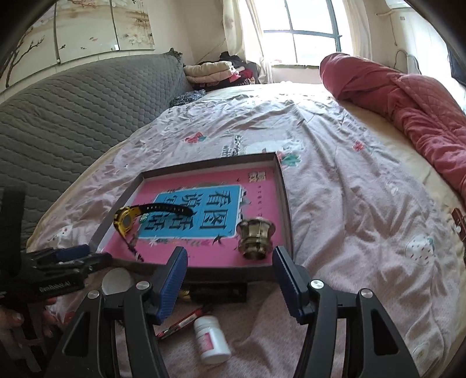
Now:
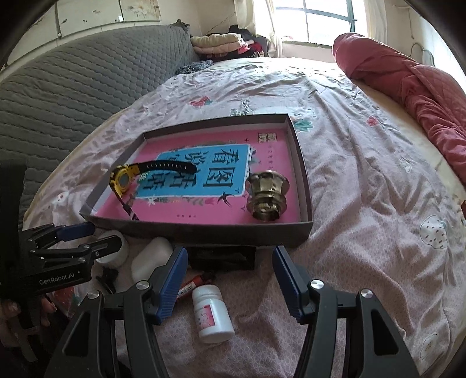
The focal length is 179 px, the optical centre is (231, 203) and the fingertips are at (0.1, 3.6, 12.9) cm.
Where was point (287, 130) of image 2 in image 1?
[275, 169]
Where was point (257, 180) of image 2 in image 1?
[247, 227]
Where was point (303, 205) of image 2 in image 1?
[288, 244]
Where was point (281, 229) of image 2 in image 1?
[267, 269]
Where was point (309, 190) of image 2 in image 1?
[293, 231]
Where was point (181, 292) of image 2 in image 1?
[184, 322]
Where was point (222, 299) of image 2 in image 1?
[219, 328]
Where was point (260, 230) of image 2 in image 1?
[249, 270]
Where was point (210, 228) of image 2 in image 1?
[206, 270]
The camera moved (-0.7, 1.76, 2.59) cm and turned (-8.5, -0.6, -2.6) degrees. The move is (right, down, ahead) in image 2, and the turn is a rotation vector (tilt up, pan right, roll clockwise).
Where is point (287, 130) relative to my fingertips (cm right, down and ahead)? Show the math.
Match in image 1: (275, 169)
Lens distortion: too large to triangulate
Depth ~ 26.7 cm
Right of the camera ~ 9.2 cm
Down from the camera ~ -12.0 cm
From the fingertips = (right, down, depth) - fingertips = (9.2, -12.0, 26.7) - (0.1, 3.6, 12.9) = (9.1, -15.6, 13.8) cm
Between the fingers? no
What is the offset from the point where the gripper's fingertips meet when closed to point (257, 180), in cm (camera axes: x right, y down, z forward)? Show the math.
Match in image 1: (247, 227)
Lens distortion: small
Corrected for the turn = (247, 227) rotated by (8.5, 0.6, 2.6) degrees = (248, 201)
Disparity in y = 201 - 180 = 21 px
Pixels from centre = 201 - 203 = -2 px
Depth = (focal length * move down - pixels from centre * move ahead) / disparity = (179 * 1.76 - (-2) * 2.59) / 21 = (315.04 - (-5.18)) / 21 = 320.22 / 21 = 15.2 cm
Right of the camera = (x - centre x) * depth / focal length = (257 - 231) * 15.2 / 179 = 2.2 cm
Down from the camera = (y - centre y) * depth / focal length = (180 - 203) * 15.2 / 179 = -2.0 cm
From the fingertips = (right, down, depth) - fingertips = (2.2, -2.0, 15.2) - (0.1, 3.6, 12.9) = (2.1, -5.6, 2.3) cm
Between the fingers? no
